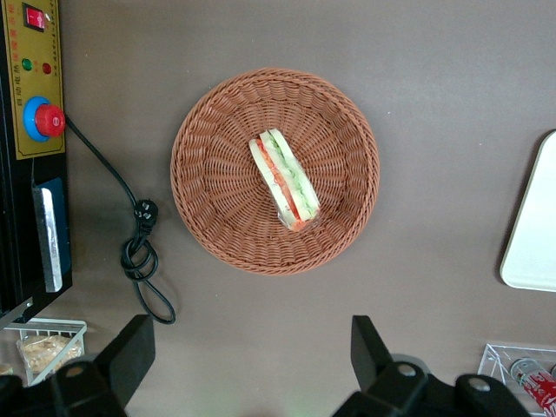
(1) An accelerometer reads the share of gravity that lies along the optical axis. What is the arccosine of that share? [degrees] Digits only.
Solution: 16
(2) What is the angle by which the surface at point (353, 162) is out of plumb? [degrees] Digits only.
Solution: 30
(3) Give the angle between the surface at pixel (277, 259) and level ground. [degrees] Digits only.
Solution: 59
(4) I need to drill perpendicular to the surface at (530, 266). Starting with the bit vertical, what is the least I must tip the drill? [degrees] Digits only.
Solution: 1
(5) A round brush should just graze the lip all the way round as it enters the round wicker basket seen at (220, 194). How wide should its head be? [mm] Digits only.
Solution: 274
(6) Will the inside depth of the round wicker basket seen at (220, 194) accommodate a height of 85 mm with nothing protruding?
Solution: No.
